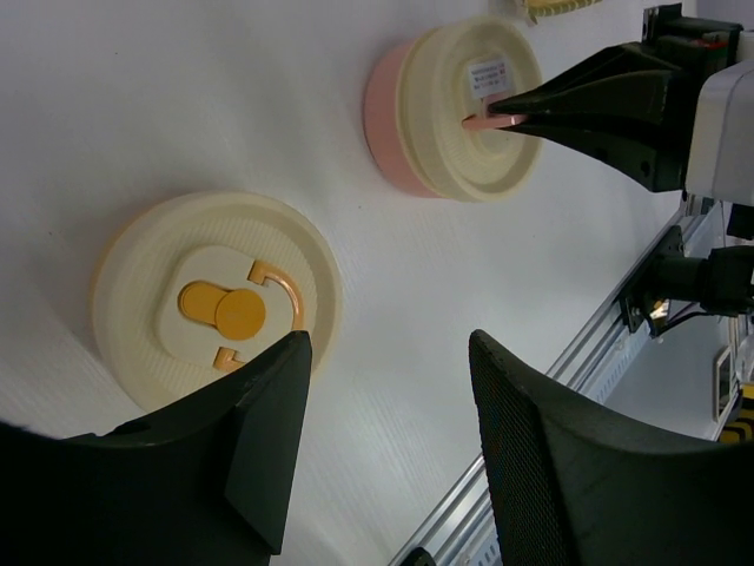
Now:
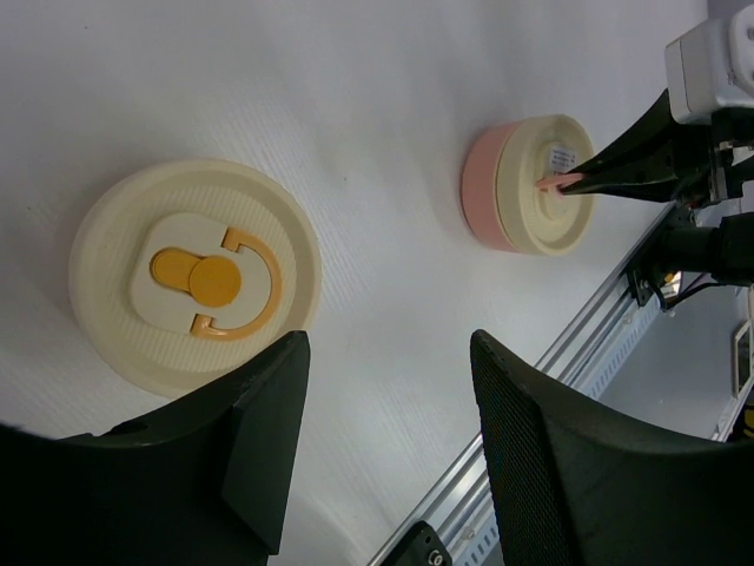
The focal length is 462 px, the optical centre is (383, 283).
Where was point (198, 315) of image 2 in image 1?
[222, 348]
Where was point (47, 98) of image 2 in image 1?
[75, 124]
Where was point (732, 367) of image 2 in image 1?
[713, 391]
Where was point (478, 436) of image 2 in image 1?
[477, 458]
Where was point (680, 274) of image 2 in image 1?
[668, 302]
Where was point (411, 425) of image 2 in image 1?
[413, 450]
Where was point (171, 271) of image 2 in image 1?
[198, 305]
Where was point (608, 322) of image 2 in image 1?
[601, 348]
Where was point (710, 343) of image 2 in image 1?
[694, 368]
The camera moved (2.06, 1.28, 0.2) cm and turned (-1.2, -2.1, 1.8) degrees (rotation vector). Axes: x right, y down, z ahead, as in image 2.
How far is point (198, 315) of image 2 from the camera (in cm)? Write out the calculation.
Same point in image 1: (222, 348)
Lens distortion: small
With the camera's turn undone = (222, 348) rotated by (1.2, 2.1, -1.8) degrees = (243, 342)
Disparity in x = 243 - 198 = 45 px
Pixels from centre = 243 - 383 = -140 px
Depth = (focal length * move right - pixels from centre * move ahead) / disparity = (462 * 2.06 - (-140) * 0.2) / 45 = (951.72 - (-28)) / 45 = 979.72 / 45 = 21.8 cm
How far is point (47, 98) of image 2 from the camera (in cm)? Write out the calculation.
Same point in image 1: (75, 124)
Lens distortion: small
With the camera's turn undone = (75, 124) rotated by (1.2, 2.1, -1.8) degrees = (92, 126)
Disparity in x = 92 - 47 = 45 px
Pixels from centre = 92 - 383 = -291 px
Depth = (focal length * move right - pixels from centre * move ahead) / disparity = (462 * 2.06 - (-291) * 0.2) / 45 = (951.72 - (-58.2)) / 45 = 1009.92 / 45 = 22.4 cm
